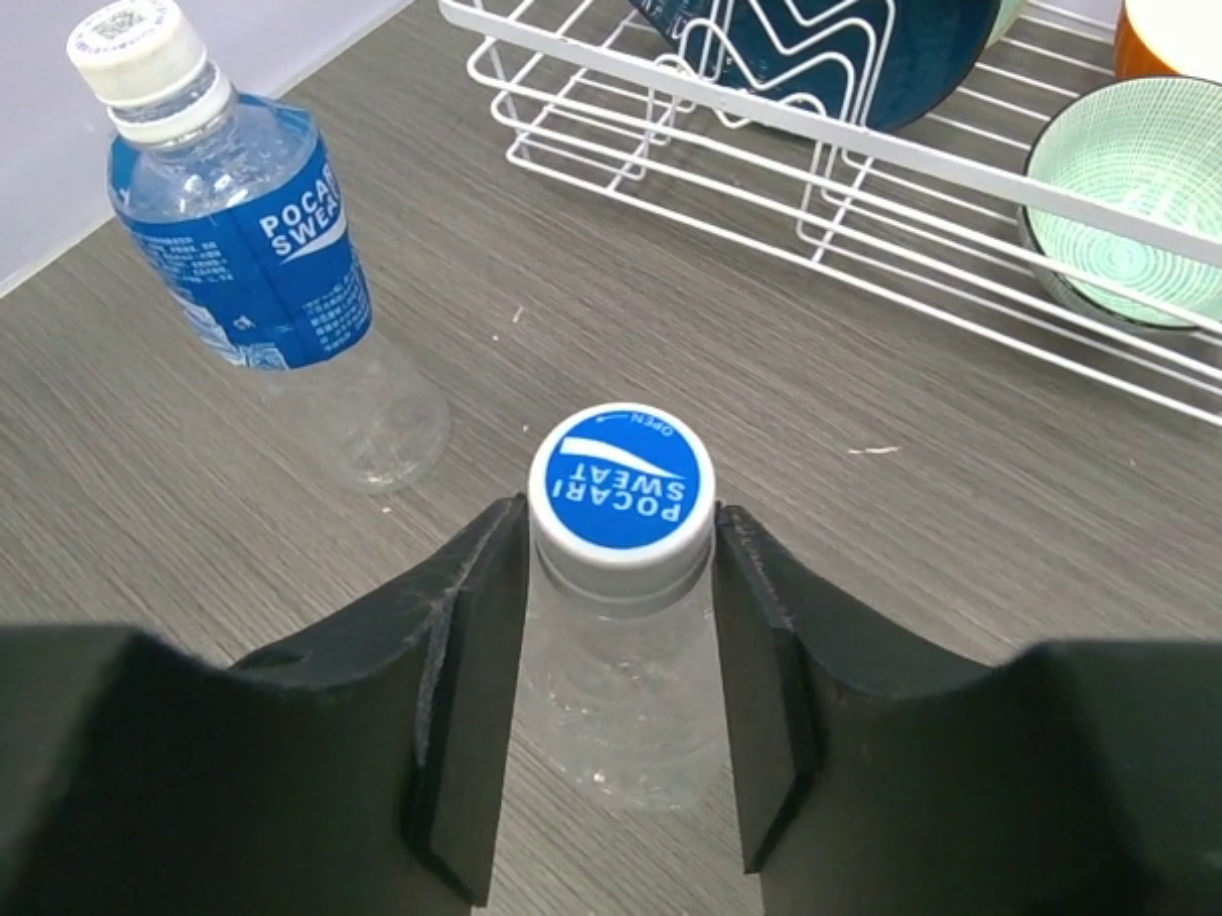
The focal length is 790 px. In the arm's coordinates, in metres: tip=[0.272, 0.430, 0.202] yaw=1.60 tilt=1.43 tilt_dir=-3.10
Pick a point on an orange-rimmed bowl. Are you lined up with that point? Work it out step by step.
Orange-rimmed bowl: at (1196, 19)
Going straight down, the gripper lands at: (618, 527)
Offset right in the picture ≈ 0.274 m
Offset up in the picture ≈ 0.315 m
Picture right, in the arm's axes = (cos(yaw), sin(yaw)) = (cos(1.60), sin(1.60)) = (-0.029, 1.000)
Picture up, in the arm's axes = (-sin(yaw), cos(yaw)) = (-1.000, -0.029)
Move = offset right × picture right + offset up × picture up = 0.274 × (-0.029, 1.000) + 0.315 × (-1.000, -0.029) = (-0.323, 0.265) m
Target = tip + move = (0.272, 0.430) + (-0.323, 0.265) = (-0.051, 0.695) m
Distance to move = √((-0.323)² + 0.265²) = 0.418 m
Lined up (within 0.02 m)? 0.418 ≥ 0.02, so no
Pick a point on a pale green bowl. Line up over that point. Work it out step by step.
Pale green bowl: at (1174, 149)
Going straight down, the gripper lands at: (618, 527)
Offset right in the picture ≈ 0.226 m
Offset up in the picture ≈ 0.215 m
Picture right, in the arm's axes = (cos(yaw), sin(yaw)) = (cos(1.60), sin(1.60)) = (-0.029, 1.000)
Picture up, in the arm's axes = (-sin(yaw), cos(yaw)) = (-1.000, -0.029)
Move = offset right × picture right + offset up × picture up = 0.226 × (-0.029, 1.000) + 0.215 × (-1.000, -0.029) = (-0.222, 0.220) m
Target = tip + move = (0.272, 0.430) + (-0.222, 0.220) = (0.050, 0.650) m
Distance to move = √((-0.222)² + 0.220²) = 0.313 m
Lined up before the move (within 0.02 m)? 0.313 ≥ 0.02, so no
